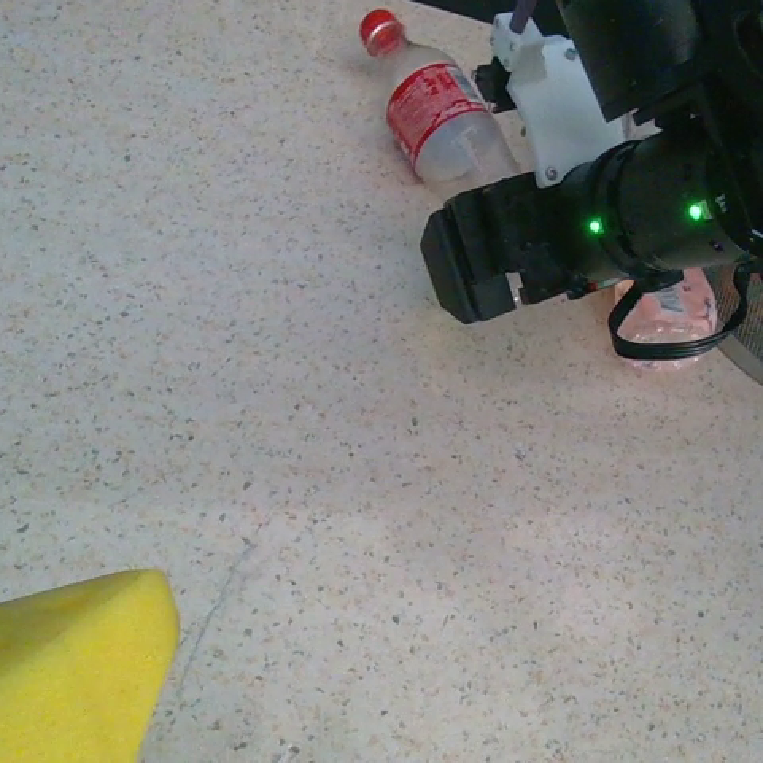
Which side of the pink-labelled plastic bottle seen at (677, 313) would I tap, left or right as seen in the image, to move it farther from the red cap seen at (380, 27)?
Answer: left
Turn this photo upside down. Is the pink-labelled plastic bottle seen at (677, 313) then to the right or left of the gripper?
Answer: left
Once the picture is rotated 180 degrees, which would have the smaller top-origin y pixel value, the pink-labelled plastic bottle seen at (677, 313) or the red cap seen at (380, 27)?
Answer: the pink-labelled plastic bottle
